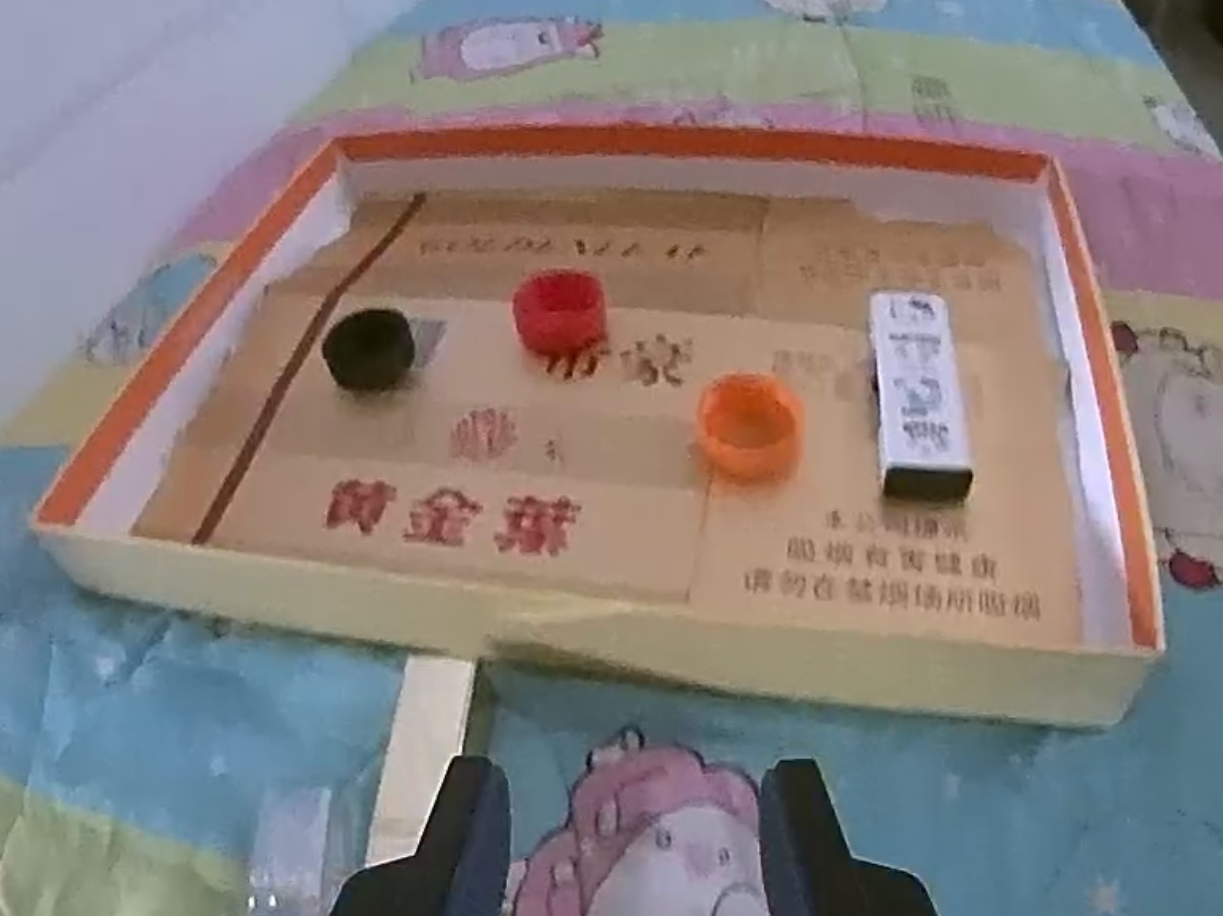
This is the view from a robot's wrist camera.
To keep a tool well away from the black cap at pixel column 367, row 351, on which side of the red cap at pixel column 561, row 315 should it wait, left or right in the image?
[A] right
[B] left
A

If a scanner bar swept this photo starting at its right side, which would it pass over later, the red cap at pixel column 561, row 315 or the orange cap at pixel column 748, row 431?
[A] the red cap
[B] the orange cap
A

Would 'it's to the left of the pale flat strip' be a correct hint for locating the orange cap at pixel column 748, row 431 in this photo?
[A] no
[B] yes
A

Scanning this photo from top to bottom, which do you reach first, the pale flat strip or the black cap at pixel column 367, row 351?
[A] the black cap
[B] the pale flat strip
A

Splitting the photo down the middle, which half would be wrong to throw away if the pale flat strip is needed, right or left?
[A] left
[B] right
A

